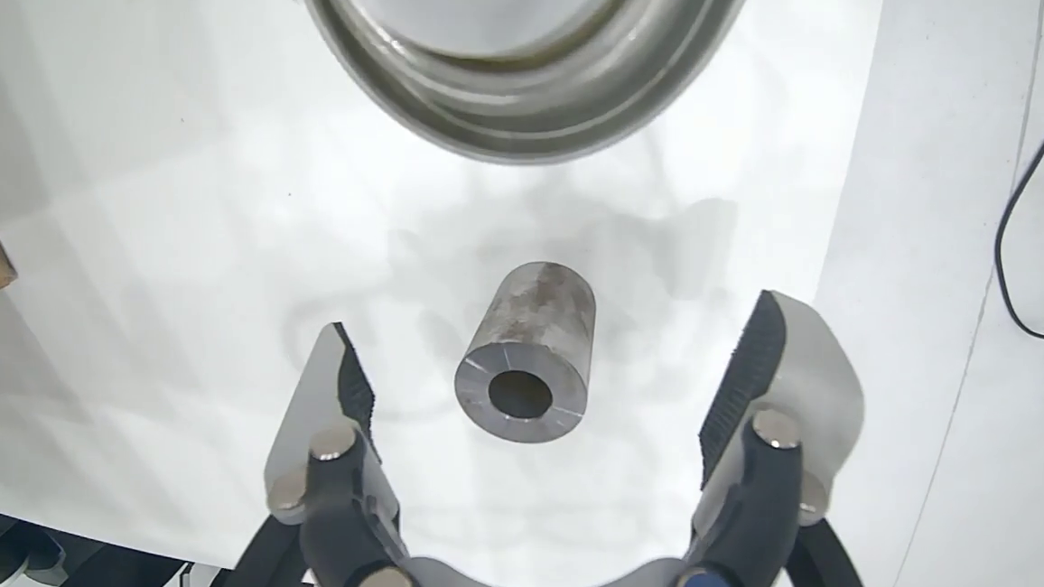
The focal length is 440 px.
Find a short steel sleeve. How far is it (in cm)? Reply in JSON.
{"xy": [541, 352], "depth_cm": 11.5}
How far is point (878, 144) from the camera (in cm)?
64.0
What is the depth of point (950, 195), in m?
0.662
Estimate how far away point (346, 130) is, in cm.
14.5
